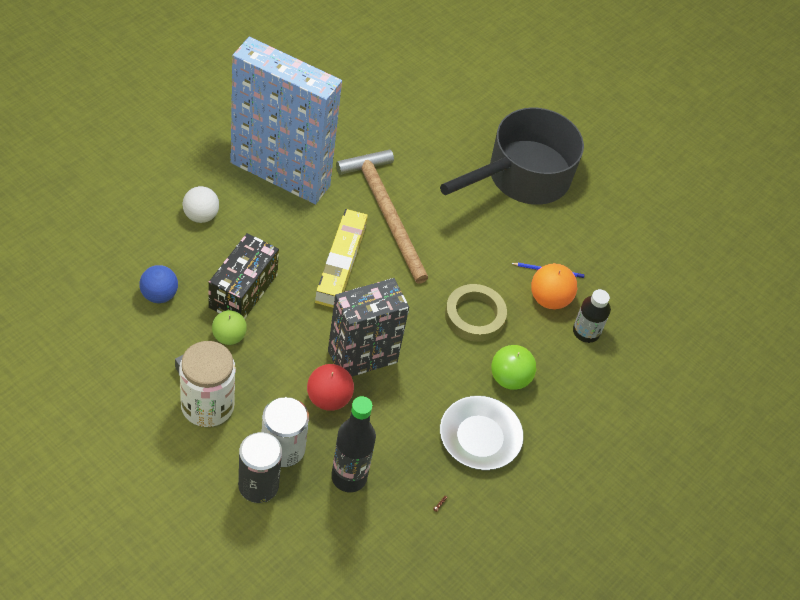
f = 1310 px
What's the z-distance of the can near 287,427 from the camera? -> Roughly 2.08 metres.
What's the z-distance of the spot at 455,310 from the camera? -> Roughly 2.36 metres.
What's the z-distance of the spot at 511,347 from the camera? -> Roughly 2.28 metres.
